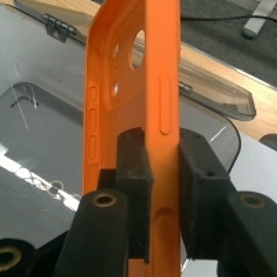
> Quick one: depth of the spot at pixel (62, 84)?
It's about 329 millimetres away.
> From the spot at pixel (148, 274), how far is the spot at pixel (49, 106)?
They're about 257 millimetres apart.
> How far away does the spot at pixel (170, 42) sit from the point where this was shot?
I'd estimate 99 millimetres.
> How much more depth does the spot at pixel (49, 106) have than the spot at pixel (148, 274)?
Looks like 227 millimetres.
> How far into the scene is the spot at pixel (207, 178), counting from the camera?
74 millimetres.
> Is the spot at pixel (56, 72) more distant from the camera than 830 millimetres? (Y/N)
N
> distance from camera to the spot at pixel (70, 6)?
The camera is 429 millimetres from the spot at pixel (70, 6).
